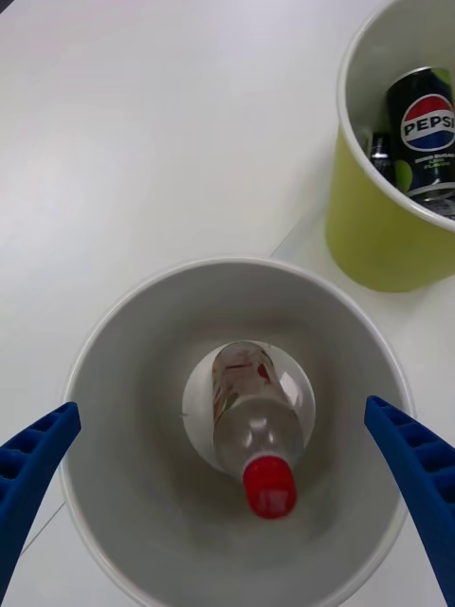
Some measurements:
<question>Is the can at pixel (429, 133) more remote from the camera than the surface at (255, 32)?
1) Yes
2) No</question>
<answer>2</answer>
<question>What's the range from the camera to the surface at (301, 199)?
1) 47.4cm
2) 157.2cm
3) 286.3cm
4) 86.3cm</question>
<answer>1</answer>
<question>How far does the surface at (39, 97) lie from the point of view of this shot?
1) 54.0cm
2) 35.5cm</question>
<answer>1</answer>
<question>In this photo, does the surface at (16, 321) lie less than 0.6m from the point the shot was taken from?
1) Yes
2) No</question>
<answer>1</answer>
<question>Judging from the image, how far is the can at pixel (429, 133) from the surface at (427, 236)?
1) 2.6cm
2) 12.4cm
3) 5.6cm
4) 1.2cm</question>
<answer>2</answer>
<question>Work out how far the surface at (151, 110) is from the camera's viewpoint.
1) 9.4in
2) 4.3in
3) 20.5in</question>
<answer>3</answer>
